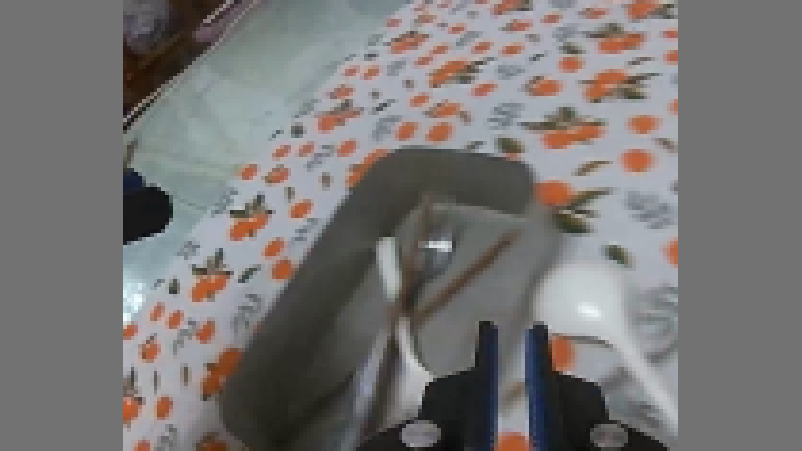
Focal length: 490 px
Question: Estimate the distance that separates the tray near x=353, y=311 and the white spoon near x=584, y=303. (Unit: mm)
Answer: ~150 mm

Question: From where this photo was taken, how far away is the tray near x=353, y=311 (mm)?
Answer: 322 mm.

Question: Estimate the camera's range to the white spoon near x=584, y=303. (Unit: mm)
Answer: I'd estimate 249 mm.

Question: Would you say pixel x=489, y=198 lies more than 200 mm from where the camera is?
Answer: yep

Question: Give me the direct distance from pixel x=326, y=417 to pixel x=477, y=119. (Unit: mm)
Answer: About 260 mm.

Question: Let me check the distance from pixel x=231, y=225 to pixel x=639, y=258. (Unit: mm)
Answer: Best guess: 359 mm.

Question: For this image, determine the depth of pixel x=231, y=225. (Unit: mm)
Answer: The camera is 455 mm from pixel x=231, y=225.

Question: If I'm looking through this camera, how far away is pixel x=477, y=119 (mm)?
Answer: Approximately 400 mm.

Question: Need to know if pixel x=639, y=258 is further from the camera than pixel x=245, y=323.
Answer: nope

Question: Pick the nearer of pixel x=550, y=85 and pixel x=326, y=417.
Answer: Pixel x=326, y=417 is the nearer one.

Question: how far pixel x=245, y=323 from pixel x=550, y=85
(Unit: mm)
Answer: ~317 mm

